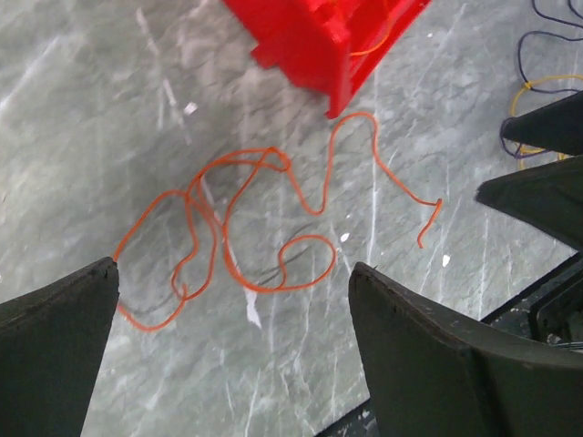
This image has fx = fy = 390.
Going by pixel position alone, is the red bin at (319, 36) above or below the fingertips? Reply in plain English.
In the photo, the red bin at (319, 36) is above the fingertips.
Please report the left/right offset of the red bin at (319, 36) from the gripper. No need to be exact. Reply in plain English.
The lateral shift required before the jaws line up with the red bin at (319, 36) is 39 mm right.
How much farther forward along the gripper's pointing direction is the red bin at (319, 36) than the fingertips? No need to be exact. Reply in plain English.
In the gripper's forward direction, the gap from the tips to the red bin at (319, 36) measures 109 mm.
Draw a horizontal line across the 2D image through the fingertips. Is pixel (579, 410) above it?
No.
